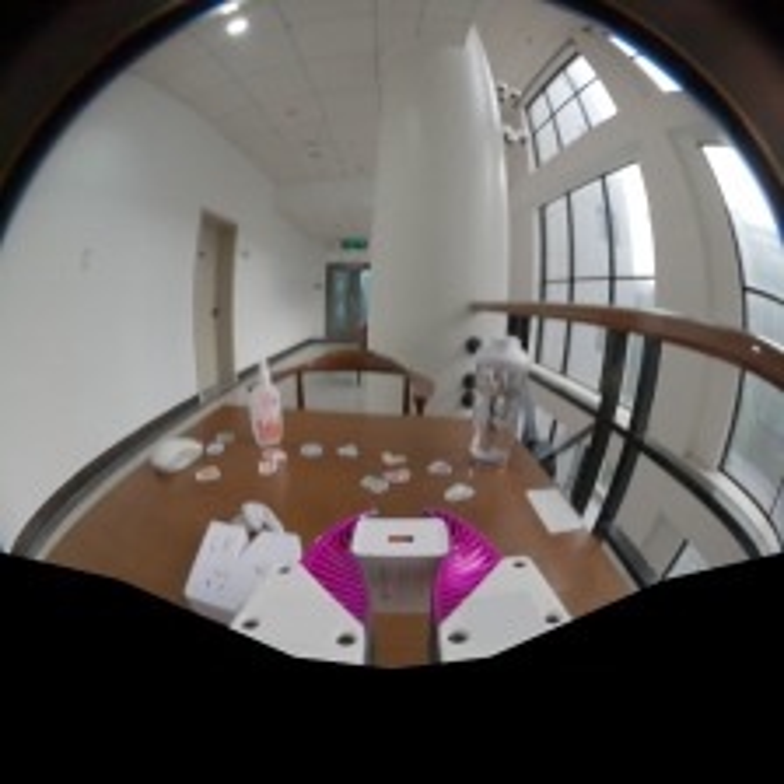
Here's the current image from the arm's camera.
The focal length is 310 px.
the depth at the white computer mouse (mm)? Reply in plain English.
It's roughly 391 millimetres from the lens.
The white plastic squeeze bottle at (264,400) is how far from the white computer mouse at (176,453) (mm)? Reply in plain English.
Best guess: 181 millimetres.
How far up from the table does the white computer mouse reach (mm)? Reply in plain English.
It's 35 millimetres tall.
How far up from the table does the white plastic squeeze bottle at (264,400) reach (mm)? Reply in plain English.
It stands 120 millimetres high.
